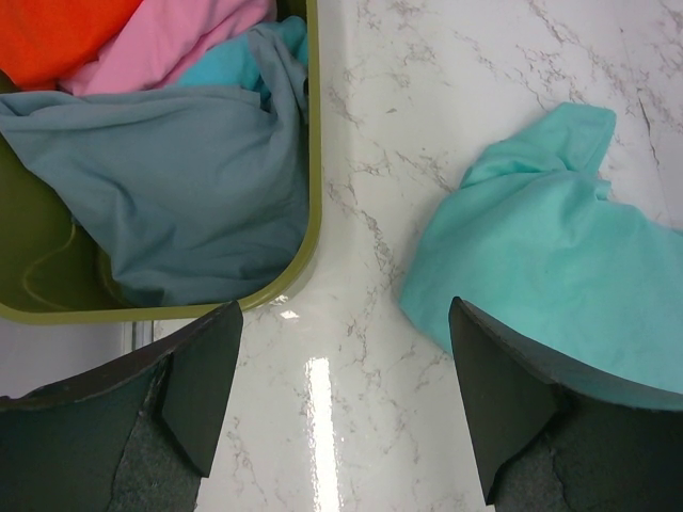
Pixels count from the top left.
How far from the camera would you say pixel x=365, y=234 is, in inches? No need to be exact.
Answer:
Around 19 in
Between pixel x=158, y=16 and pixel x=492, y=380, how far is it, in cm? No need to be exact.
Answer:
Around 42 cm
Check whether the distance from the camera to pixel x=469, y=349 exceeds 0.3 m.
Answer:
No
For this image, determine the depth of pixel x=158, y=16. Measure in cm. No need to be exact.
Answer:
Around 37 cm
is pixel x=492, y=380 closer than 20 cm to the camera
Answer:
Yes
